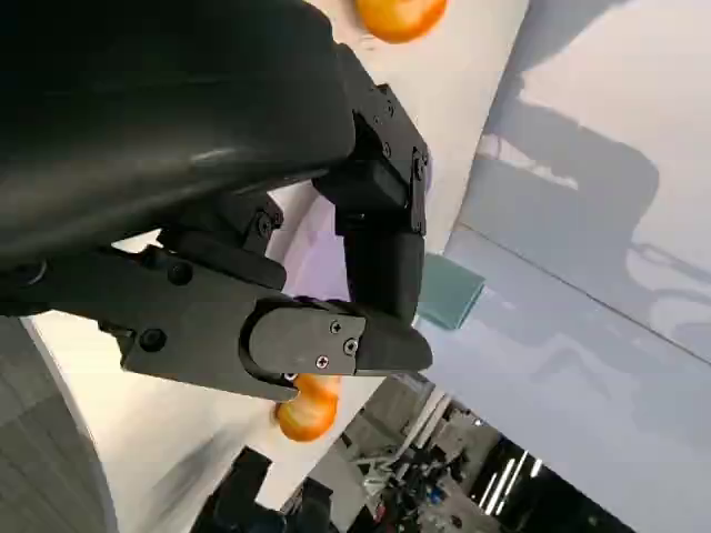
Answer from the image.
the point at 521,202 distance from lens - 590 mm
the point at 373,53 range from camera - 277 mm
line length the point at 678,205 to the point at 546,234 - 154 mm
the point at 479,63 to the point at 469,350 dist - 486 mm
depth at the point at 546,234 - 589 mm
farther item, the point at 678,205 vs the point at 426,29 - The point at 678,205
